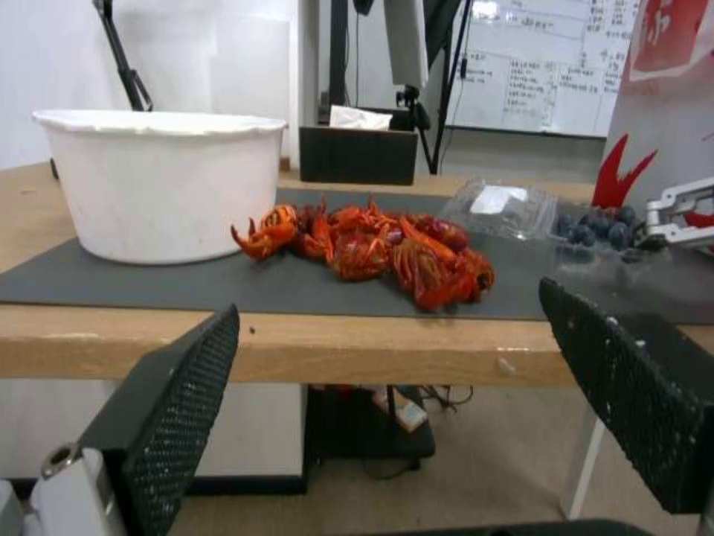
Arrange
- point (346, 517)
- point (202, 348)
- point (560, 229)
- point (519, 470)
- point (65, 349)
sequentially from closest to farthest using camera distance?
point (202, 348)
point (65, 349)
point (560, 229)
point (346, 517)
point (519, 470)

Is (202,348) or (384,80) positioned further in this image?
(384,80)

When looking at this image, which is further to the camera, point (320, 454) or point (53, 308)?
point (320, 454)

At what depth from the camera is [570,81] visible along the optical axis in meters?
2.574

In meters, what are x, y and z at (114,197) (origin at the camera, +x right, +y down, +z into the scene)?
(-0.189, -0.043, 0.280)

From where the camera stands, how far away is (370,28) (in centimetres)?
242.6

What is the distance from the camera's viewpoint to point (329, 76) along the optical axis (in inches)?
51.44

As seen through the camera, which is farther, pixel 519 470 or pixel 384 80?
pixel 384 80

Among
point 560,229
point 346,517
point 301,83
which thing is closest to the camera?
point 560,229

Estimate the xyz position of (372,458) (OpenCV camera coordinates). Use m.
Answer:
(0.050, 0.448, 1.159)

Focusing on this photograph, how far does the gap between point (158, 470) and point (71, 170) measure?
288 mm

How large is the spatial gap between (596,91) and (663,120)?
8.755 feet

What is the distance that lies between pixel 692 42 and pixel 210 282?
0.572 meters

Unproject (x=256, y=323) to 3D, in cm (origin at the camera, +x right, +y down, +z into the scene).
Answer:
(-6.7, 2.6, 24.3)

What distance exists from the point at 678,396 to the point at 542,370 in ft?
0.610

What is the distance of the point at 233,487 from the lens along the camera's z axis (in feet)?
3.514

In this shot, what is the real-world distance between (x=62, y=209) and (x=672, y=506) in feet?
1.859

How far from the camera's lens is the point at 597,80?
2598 mm

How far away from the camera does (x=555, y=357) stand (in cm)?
23.7

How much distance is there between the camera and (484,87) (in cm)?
251.1

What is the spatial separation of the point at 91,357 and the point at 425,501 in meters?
1.089

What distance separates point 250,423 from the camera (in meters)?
1.017

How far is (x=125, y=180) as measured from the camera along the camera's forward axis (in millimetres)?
274
